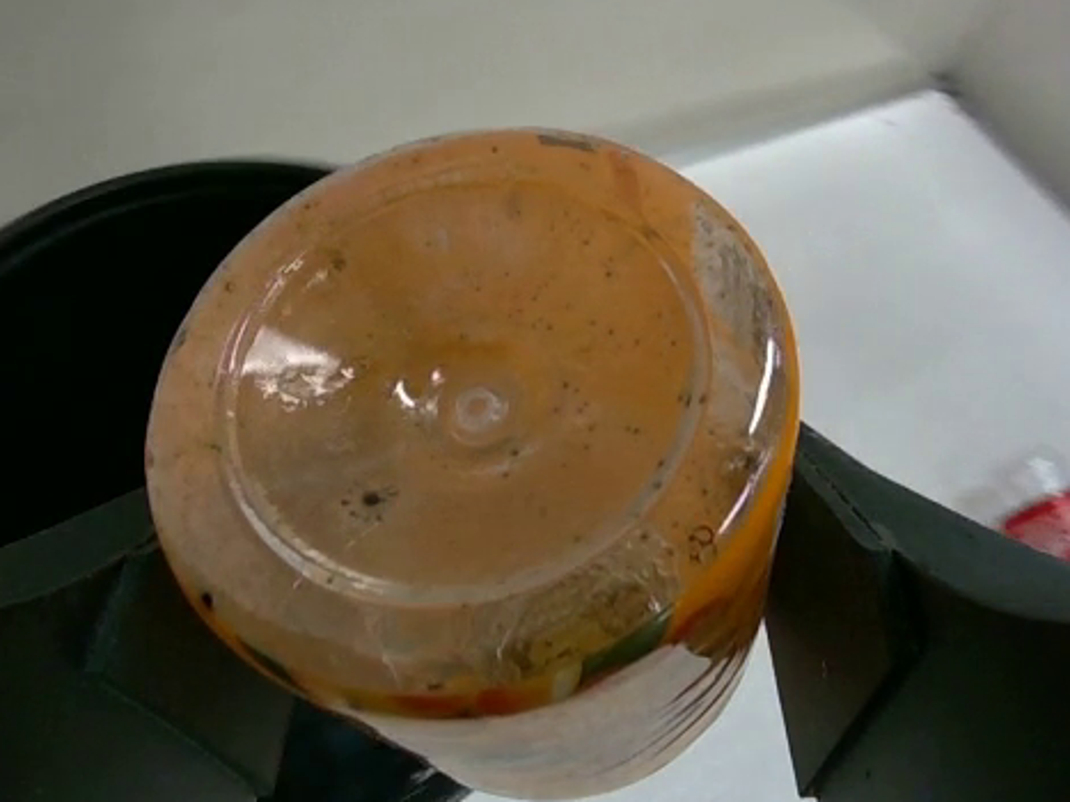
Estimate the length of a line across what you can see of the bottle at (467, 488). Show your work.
Real size ≈ 6.4 cm
Endpoints: (345, 714), (646, 158)
Size in the image = √((646 − 345)² + (714 − 158)²) = 632 px
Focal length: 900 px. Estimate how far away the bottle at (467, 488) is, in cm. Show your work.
Depth = focal length × real size ÷ size in the image = 900 × 6.4 ÷ 632 = 9.1 cm
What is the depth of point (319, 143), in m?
0.580
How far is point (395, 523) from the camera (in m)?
0.079
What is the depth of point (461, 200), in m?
0.100
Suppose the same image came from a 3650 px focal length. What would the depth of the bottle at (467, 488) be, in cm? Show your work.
Depth = focal length × real size ÷ size in the image = 3650 × 6.4 ÷ 632 = 37.0 cm
